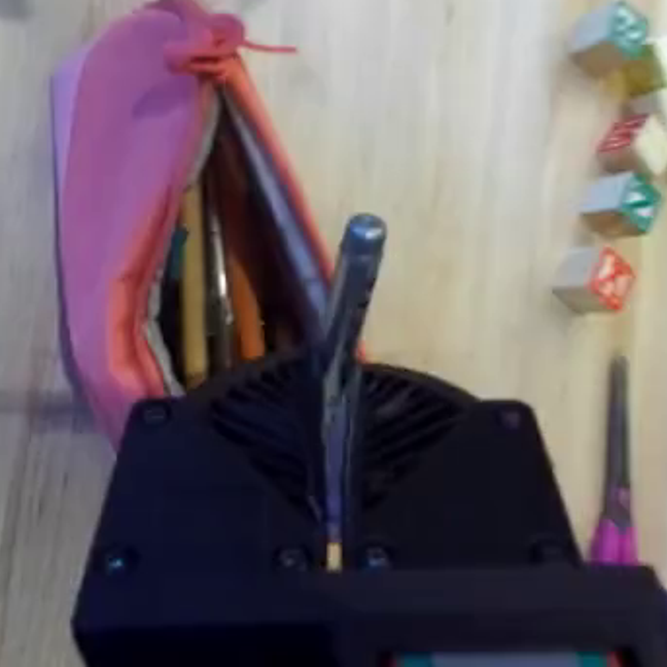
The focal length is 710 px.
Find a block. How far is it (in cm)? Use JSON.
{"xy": [594, 284], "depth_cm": 41.2}
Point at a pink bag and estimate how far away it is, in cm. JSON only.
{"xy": [139, 86], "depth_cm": 26.1}
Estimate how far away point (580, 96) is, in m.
0.45
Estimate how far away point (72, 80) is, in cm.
28.8
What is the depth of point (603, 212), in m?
0.44
